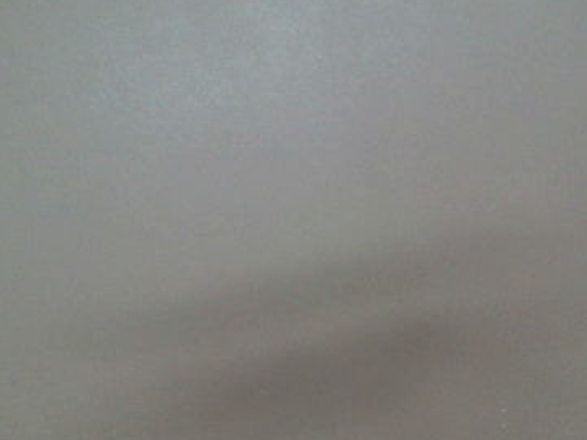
Looking through the camera, the spot at pixel (49, 116) is about 55.2 cm away.
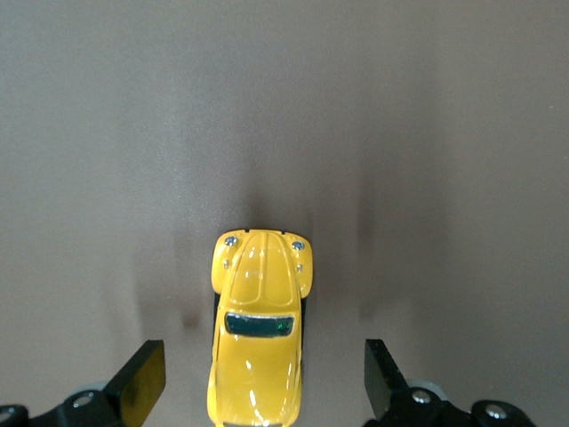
Looking through the camera, the spot at pixel (460, 161) is about 17.8 cm away.
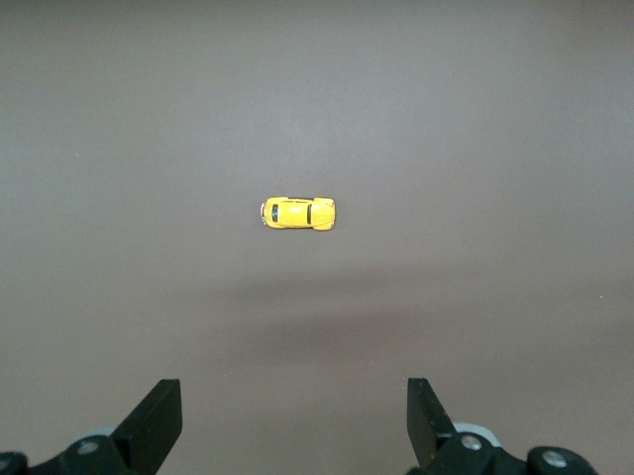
Looking through the camera, the spot at pixel (333, 408) is about 63.0 cm away.
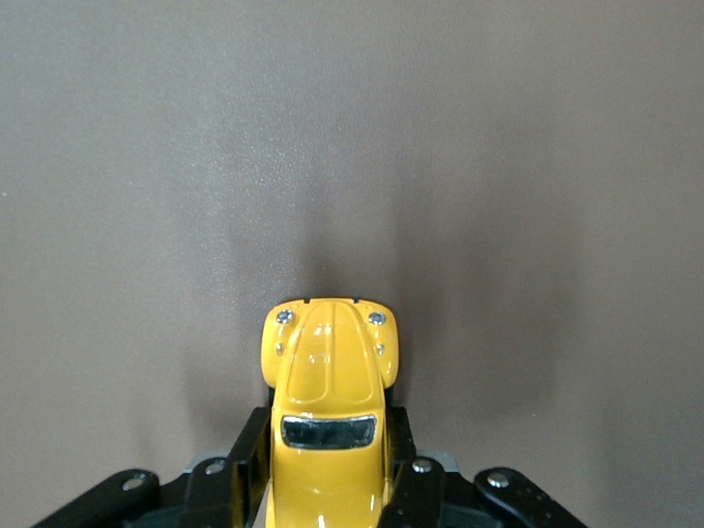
Looking through the camera, the spot at pixel (213, 344) is about 16.1 cm away.
